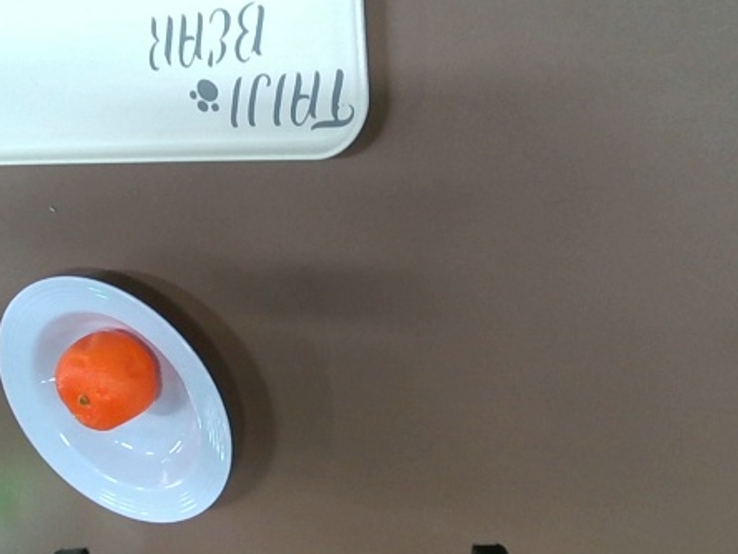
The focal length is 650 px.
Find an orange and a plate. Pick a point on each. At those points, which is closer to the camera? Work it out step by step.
Orange: pixel (107, 373), depth ≈ 46.2 cm
Plate: pixel (158, 468), depth ≈ 53.2 cm
Comparison: 46.2 < 53.2
Answer: orange
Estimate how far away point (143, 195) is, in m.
0.446
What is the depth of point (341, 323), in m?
0.426
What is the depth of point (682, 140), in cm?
30.8
